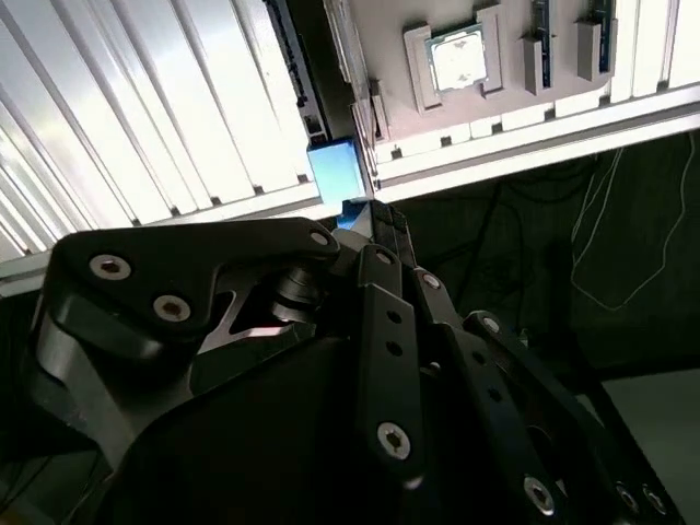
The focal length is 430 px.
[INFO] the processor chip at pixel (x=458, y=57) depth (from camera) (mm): 288
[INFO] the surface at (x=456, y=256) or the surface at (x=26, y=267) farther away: surface at (x=456, y=256)
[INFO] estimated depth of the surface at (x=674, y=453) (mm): 1500
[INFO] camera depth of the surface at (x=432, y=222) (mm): 1322
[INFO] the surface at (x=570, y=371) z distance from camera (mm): 1617
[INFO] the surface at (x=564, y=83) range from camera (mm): 307
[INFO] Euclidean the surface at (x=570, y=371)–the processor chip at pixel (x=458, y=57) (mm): 1629
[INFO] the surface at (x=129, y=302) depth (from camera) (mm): 69
